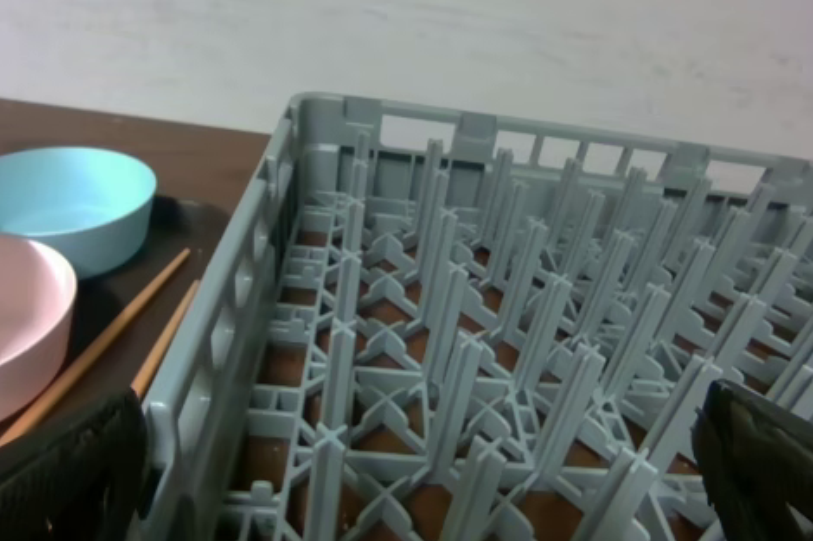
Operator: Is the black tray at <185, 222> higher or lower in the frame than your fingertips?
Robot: In the frame, the black tray at <185, 222> appears higher than the fingertips.
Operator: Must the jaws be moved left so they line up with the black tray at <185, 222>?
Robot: yes
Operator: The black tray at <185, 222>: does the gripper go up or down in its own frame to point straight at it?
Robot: The gripper should go down.
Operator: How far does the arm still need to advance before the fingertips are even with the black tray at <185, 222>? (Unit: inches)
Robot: 12 inches or so.
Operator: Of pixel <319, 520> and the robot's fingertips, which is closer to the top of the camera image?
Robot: The robot's fingertips are nearer the top of the camera image than pixel <319, 520>.
